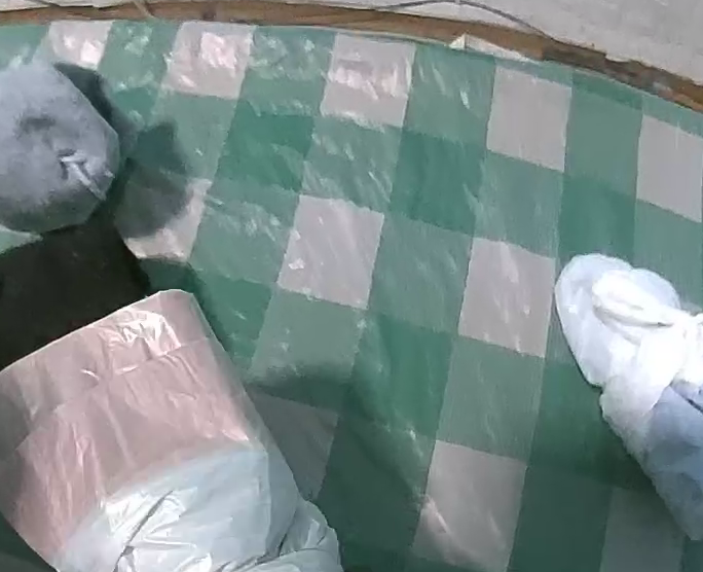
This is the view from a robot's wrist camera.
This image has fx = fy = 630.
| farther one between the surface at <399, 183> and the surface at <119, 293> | surface at <399, 183> |
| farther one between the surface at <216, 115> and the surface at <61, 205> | surface at <216, 115> |
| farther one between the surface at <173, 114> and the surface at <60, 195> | surface at <173, 114> |
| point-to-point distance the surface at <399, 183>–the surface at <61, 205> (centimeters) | 11.1 |
